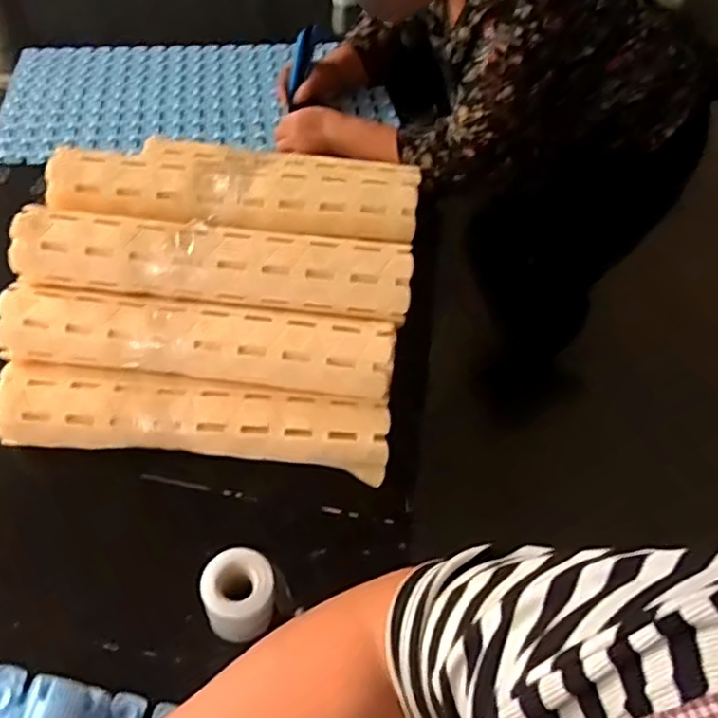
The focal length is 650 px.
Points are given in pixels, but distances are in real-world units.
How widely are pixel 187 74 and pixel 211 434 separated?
91.9 cm

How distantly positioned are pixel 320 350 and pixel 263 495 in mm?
166

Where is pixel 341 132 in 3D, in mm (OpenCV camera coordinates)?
(-29, -370, 1056)

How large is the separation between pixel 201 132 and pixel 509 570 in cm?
103.0

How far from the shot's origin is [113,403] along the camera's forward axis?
25.75 inches

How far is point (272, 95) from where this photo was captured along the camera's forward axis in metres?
1.243

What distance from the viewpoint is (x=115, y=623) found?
22.73 inches

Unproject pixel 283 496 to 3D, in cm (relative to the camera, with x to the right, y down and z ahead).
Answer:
(-8.0, 14.4, 67.7)

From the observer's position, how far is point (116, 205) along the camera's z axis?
27.17 inches

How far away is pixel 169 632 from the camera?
0.576 m

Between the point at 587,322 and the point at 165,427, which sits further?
the point at 587,322

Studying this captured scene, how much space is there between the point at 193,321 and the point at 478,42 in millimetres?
642

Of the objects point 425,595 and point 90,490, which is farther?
point 90,490

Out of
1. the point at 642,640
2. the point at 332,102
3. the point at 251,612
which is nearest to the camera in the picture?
the point at 642,640

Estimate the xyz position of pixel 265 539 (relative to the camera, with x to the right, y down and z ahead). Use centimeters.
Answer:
(-9.4, 18.0, 64.5)

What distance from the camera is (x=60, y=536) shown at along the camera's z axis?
629mm

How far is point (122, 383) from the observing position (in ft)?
2.149

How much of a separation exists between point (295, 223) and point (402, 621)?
0.465 m

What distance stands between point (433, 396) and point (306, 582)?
117.5 centimetres

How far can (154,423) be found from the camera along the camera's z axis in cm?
65.7

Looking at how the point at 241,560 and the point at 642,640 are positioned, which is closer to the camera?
the point at 642,640

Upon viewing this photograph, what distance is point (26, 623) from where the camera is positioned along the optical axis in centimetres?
56.3

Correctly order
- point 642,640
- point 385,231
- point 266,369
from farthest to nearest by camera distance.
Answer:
point 385,231
point 266,369
point 642,640
